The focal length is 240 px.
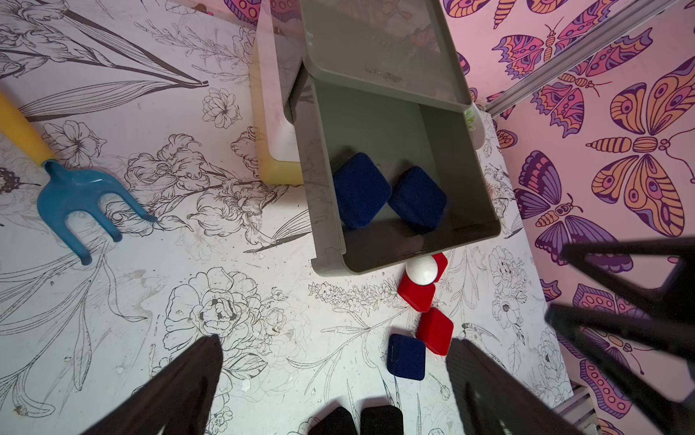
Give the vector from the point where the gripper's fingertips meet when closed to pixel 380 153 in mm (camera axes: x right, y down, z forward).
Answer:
(51, -114, 180)

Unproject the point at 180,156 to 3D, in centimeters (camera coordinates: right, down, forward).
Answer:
(-21.1, -7.2, 33.0)

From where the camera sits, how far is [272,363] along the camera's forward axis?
309mm

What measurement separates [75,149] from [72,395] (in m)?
0.244

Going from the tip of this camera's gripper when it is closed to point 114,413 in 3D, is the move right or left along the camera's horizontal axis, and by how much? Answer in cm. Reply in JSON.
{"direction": "left", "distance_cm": 5.4}

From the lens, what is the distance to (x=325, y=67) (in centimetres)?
18.6

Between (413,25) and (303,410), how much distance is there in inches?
17.79

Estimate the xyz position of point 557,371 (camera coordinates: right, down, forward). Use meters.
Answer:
(0.505, 0.336, 0.553)

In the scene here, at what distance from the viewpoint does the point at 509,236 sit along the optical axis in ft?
2.012

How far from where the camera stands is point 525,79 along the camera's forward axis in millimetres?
702

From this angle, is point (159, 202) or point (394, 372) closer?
point (159, 202)

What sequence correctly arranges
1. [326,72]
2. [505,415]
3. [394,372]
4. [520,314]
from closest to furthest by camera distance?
1. [505,415]
2. [326,72]
3. [394,372]
4. [520,314]

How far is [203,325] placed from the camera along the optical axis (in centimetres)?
28.9

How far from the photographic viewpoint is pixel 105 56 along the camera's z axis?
0.325m

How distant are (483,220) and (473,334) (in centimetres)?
31.0

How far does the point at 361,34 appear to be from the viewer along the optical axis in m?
0.222

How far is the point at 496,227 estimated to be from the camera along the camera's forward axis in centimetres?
25.6

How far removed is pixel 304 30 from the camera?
0.618 feet

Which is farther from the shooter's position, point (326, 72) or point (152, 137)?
point (152, 137)

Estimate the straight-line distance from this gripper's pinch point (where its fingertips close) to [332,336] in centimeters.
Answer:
28.1

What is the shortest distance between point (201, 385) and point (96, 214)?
0.294 m

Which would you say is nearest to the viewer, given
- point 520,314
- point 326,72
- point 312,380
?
point 326,72

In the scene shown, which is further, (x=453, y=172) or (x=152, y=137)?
(x=152, y=137)

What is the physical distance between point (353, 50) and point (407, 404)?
449mm

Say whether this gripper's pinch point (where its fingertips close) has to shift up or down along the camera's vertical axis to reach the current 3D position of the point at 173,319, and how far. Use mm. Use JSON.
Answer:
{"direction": "down", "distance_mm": 63}

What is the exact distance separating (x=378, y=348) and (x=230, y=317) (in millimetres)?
224

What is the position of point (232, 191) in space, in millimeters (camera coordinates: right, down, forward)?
(-147, -29, 347)
